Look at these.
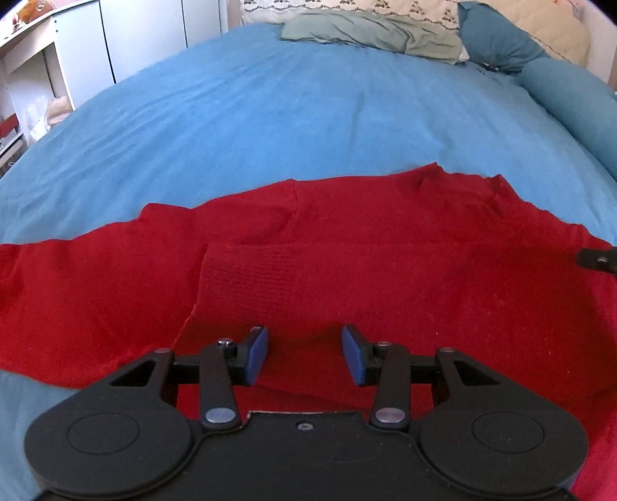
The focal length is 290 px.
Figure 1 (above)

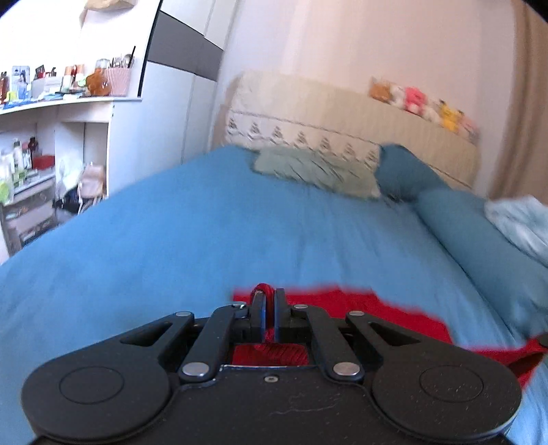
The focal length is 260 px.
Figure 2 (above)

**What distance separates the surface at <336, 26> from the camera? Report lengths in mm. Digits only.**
1234

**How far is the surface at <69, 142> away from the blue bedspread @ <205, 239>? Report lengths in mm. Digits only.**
913

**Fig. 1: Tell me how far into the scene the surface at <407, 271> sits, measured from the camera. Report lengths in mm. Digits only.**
164

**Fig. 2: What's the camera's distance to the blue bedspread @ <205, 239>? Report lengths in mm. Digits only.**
579

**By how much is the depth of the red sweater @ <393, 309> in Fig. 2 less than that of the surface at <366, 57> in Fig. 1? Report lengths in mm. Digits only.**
110

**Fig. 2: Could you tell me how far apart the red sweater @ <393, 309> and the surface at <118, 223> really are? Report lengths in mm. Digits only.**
649

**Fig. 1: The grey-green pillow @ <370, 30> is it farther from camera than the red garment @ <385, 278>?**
yes

